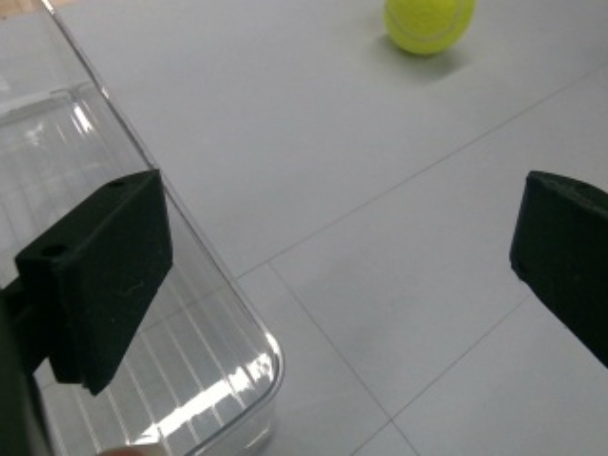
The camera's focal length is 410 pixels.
the point at column 225, row 382 depth estimate = 6.7 inches.
the point at column 582, row 276 distance to camera = 3.0 inches.
closer to viewer the point at column 251, row 84 vs the point at column 242, row 377 = The point at column 242, row 377.
distance camera to the point at column 542, row 88 = 12.3 inches.
the point at column 605, row 308 z distance from camera = 2.8 inches.
the point at column 439, row 48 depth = 12.0 inches.
distance between the point at column 605, row 308 and the point at column 542, row 88 = 11.8 inches.
